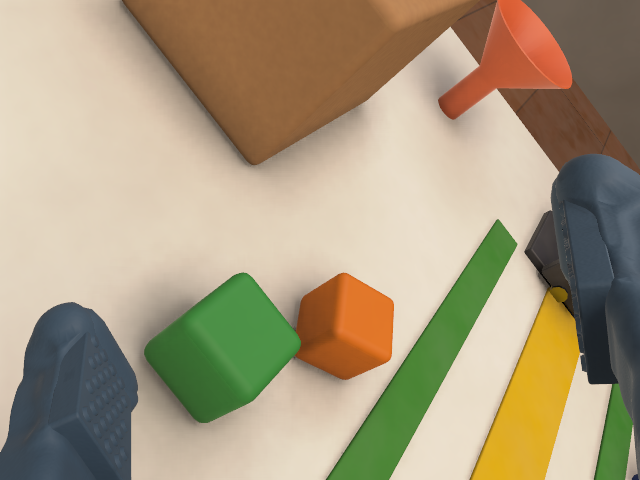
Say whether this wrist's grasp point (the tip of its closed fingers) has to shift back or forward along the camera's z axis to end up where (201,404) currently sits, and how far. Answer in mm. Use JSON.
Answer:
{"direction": "forward", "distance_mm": 115}

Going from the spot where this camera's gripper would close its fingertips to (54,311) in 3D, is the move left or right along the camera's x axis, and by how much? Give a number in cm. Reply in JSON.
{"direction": "left", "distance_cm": 5.9}

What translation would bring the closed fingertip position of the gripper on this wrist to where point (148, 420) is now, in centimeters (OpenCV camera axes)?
(-7.4, 6.6, 11.5)

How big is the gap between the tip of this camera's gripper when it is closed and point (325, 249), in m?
0.234

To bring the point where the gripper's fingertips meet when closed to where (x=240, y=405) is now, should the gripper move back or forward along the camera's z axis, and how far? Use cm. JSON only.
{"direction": "forward", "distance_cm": 10.5}

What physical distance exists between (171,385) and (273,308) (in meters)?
0.055

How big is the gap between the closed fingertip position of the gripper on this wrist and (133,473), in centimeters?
15.2

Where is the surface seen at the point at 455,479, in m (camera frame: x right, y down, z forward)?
(0.080, 0.142, 0.351)

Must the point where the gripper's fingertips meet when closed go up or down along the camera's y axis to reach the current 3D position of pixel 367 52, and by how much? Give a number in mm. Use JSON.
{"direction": "up", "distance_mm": 101}

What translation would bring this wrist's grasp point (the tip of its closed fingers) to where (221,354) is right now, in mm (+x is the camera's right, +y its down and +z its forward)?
(-41, 35, 99)

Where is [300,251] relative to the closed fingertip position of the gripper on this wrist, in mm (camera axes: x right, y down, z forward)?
(-13, -3, 219)

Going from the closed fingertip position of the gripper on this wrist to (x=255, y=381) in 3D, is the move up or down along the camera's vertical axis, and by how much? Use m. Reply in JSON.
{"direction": "down", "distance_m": 0.047}

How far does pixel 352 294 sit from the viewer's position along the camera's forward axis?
1.004 ft

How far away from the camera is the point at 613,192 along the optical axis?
109 millimetres

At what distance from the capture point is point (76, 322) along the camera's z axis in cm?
12.7

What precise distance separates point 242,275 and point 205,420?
65 mm

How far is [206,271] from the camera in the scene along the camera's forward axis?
0.304 m

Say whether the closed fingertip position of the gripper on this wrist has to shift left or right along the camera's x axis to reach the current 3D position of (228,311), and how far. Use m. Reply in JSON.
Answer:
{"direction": "left", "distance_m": 0.039}

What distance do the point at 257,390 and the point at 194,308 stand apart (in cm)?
4.2

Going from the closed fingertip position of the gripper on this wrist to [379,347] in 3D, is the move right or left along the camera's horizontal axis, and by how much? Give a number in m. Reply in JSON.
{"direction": "right", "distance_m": 0.029}
